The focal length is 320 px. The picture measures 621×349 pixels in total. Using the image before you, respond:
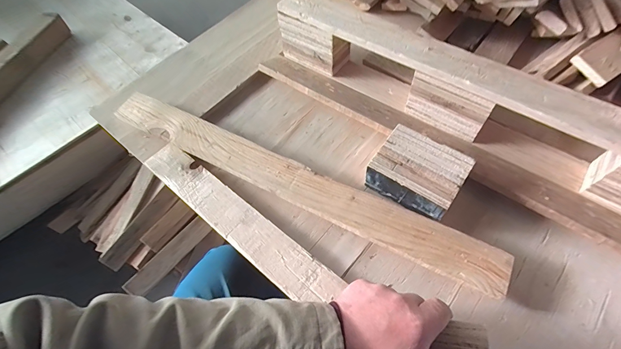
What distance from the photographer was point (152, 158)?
530 mm

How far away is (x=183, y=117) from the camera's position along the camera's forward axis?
560 mm

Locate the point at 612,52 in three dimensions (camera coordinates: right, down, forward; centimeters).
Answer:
(46.9, -18.9, 49.3)

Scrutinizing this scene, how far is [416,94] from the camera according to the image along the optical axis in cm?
50.5

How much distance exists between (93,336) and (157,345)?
0.05 meters

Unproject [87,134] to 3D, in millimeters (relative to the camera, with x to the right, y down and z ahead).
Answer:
(-795, -142, 1129)

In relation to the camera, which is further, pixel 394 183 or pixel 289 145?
pixel 289 145

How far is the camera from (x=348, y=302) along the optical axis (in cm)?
31.3

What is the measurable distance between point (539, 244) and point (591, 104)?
0.623ft

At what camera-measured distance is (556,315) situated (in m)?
0.38

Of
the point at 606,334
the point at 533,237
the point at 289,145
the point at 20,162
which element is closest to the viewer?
the point at 606,334

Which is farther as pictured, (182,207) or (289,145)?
(182,207)

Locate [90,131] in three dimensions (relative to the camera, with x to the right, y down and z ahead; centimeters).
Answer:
(-78.3, -15.1, 112.7)

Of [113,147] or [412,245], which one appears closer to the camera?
[412,245]

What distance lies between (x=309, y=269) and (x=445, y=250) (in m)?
0.18

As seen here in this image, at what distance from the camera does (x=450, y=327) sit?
0.32 m

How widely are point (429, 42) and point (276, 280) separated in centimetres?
41.1

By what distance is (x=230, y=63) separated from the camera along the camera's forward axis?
67.9 cm

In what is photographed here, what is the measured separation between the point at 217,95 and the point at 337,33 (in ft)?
0.83

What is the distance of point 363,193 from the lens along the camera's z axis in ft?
1.50

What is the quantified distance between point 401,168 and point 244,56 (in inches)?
17.49

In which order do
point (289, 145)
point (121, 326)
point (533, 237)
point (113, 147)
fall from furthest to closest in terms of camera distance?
point (113, 147)
point (289, 145)
point (533, 237)
point (121, 326)

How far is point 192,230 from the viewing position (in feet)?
3.31
